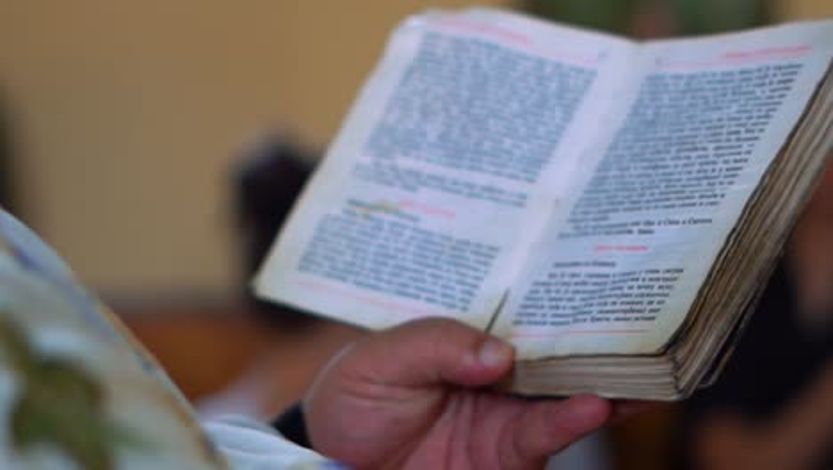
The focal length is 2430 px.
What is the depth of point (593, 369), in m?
0.89
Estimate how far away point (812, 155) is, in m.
0.88
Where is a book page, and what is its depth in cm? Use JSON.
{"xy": [444, 168], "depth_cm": 98.6}
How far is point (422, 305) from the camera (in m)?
0.96
